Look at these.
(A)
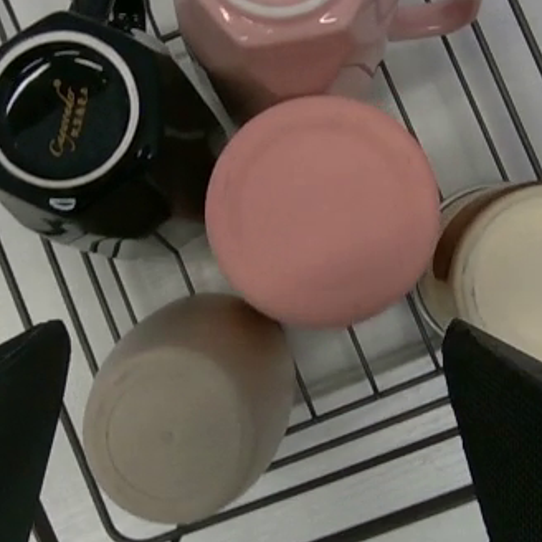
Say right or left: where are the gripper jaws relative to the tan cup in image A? right
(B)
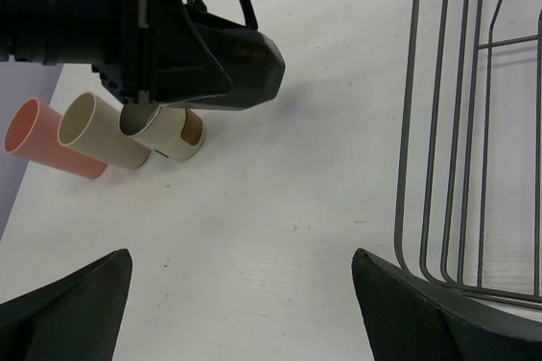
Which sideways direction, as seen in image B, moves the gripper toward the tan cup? left
